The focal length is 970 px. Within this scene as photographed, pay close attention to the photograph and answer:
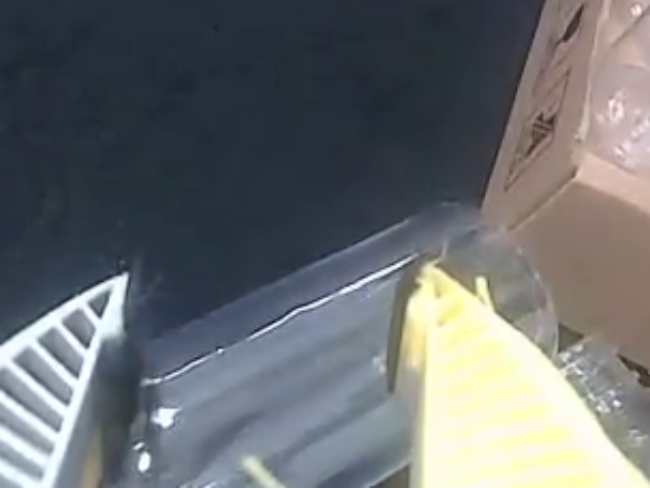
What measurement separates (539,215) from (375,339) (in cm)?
4.8

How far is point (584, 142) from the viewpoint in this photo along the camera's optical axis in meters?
0.194

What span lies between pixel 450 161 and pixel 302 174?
4.0cm

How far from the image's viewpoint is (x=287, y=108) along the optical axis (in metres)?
0.238

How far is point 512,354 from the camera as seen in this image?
0.396 feet

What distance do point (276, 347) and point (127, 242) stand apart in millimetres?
54

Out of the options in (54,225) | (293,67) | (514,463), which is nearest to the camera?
(514,463)

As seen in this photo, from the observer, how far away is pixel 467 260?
0.624 ft

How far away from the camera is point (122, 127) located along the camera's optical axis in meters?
0.221

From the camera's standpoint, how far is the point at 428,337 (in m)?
0.126

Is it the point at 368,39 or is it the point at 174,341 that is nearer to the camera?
the point at 174,341

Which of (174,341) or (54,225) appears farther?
(54,225)

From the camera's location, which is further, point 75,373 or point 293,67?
point 293,67

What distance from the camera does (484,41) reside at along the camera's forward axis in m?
0.269

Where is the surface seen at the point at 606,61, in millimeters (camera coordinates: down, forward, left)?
(-52, 282, -80)

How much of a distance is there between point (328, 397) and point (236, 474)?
0.072 ft

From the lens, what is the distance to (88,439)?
0.108 meters

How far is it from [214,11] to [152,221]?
2.51 inches

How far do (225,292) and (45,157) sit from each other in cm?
5.0

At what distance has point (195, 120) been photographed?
0.748 feet

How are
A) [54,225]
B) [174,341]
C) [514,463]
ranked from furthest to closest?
[54,225]
[174,341]
[514,463]

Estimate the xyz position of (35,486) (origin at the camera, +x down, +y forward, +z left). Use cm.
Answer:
(2.3, 9.3, 2.8)

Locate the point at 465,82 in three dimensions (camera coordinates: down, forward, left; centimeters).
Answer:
(-4.3, 26.0, -3.7)
